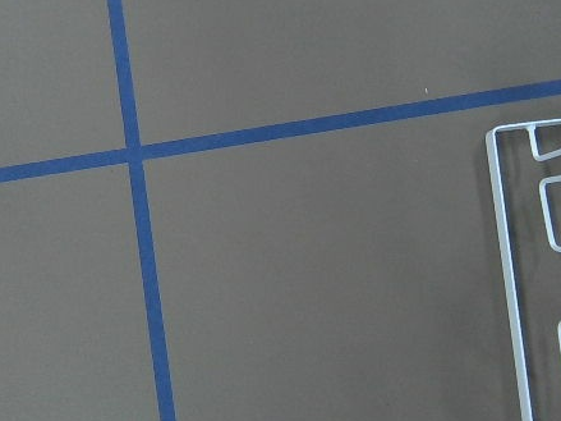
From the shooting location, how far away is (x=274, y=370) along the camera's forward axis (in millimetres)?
391

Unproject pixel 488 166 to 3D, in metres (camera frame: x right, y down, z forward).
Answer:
(0.137, -0.029, 0.394)

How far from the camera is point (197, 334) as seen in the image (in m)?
0.394

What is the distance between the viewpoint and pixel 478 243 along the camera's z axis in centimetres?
39.2

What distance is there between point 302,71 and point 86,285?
205 mm

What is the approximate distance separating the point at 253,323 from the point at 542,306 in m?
0.186

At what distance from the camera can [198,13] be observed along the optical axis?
1.328 feet

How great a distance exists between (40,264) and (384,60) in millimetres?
270

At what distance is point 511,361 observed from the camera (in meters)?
0.388

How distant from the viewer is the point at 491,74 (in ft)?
1.306

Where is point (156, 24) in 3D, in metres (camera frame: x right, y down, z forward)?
(-0.086, -0.129, 0.405)

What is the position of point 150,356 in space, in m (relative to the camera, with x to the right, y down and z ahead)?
(-0.086, 0.096, 0.394)

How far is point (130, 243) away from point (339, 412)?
175 millimetres

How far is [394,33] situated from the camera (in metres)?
0.401

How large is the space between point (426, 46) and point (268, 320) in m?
0.212

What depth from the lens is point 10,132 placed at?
0.403 meters

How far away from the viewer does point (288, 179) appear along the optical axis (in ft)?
1.304

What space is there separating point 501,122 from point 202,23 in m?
0.213
